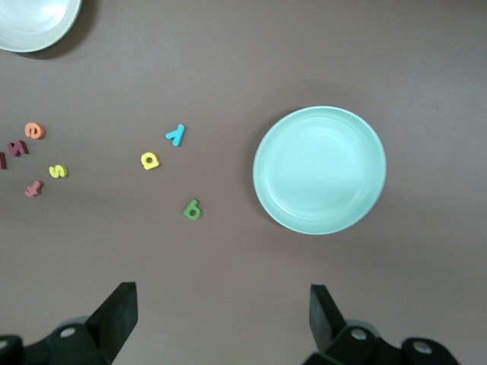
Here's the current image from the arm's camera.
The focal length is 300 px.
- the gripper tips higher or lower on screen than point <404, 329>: higher
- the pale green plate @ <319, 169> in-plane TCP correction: 5.2 inches to the right; 1.8 inches up
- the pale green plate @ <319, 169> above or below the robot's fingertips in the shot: above
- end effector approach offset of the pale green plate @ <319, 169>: 12.1 inches
